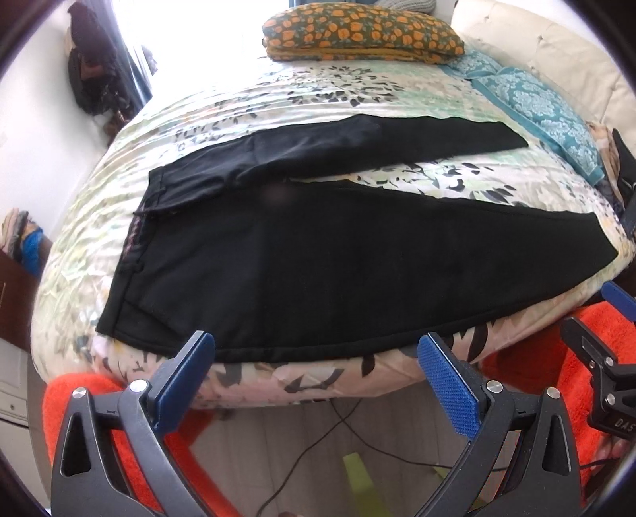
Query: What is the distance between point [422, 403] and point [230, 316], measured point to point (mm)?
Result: 613
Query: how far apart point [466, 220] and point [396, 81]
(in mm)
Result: 700
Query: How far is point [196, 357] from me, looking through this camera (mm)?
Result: 89
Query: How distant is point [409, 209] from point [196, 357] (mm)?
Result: 299
